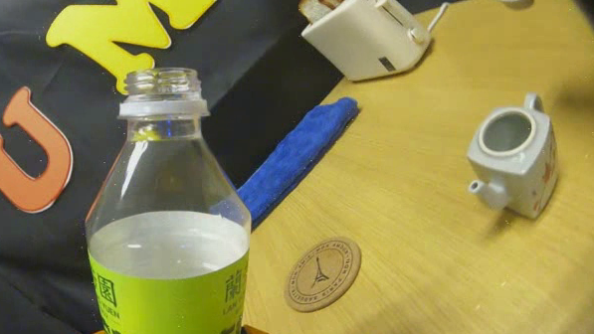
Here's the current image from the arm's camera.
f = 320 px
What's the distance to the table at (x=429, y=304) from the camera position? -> 0.196 m
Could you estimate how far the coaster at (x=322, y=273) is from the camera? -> 0.295 m
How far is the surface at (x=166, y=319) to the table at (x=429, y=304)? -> 0.189 m
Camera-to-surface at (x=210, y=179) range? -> 0.097 m
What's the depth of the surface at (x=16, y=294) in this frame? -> 0.526 m
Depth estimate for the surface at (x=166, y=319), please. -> 0.080 m
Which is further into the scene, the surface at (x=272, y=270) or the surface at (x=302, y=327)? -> the surface at (x=272, y=270)
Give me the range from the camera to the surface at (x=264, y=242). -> 0.422 m
